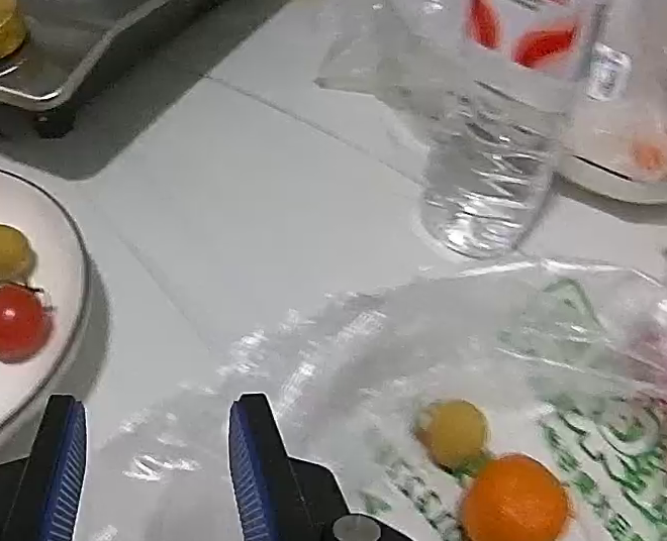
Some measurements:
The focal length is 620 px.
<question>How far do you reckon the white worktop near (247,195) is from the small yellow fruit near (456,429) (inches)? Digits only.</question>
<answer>6.7</answer>
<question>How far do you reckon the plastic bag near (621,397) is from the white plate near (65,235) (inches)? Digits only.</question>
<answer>10.2</answer>
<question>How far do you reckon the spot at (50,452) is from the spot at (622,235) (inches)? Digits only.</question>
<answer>14.7</answer>
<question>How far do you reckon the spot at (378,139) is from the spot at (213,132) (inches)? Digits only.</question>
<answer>4.1</answer>
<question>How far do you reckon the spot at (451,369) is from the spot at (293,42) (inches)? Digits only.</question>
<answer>12.7</answer>
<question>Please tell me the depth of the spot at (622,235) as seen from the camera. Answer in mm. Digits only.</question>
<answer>375</answer>
